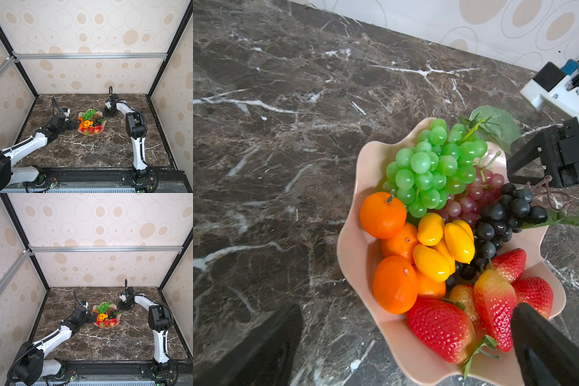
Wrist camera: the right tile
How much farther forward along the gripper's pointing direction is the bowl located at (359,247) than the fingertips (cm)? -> 10.0 cm.
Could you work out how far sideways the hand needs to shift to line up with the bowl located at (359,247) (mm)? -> Around 42 mm left.
